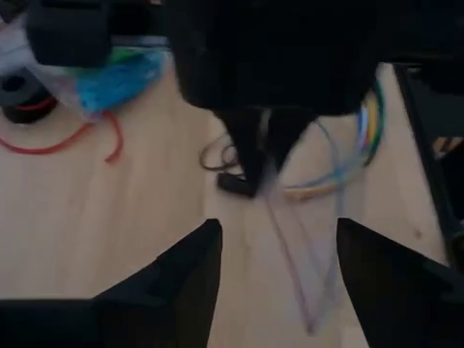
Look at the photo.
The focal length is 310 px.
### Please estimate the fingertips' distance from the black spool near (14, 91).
~39.7 centimetres

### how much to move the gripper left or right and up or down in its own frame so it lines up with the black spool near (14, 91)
28.8 centimetres left and 2.6 centimetres up

